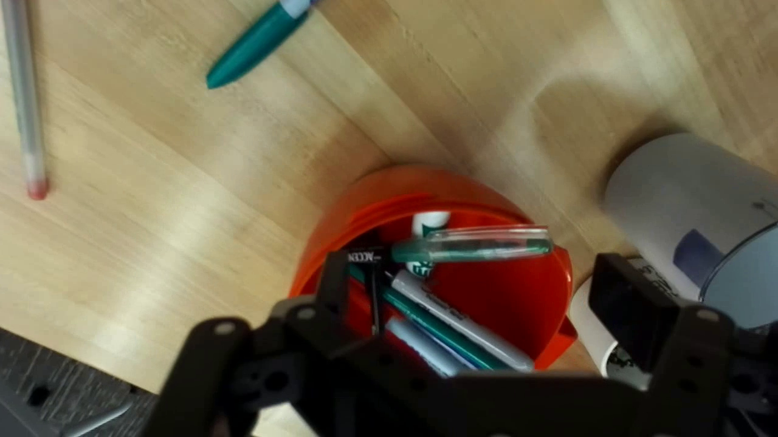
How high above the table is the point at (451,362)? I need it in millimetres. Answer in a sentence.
Its height is 86 mm.
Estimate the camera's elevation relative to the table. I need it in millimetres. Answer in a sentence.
The camera is at 230 mm.
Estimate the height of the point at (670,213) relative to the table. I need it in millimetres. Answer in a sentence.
Its height is 58 mm.
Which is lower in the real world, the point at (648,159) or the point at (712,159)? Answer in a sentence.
It's the point at (648,159).
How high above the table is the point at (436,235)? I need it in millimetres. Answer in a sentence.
Its height is 64 mm.
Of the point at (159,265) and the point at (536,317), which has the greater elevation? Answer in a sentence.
It's the point at (536,317).
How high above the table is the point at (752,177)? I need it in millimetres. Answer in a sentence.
Its height is 65 mm.
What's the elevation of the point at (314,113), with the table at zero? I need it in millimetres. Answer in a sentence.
It's 0 mm up.
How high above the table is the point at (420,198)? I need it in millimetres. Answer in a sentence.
It's 73 mm up.
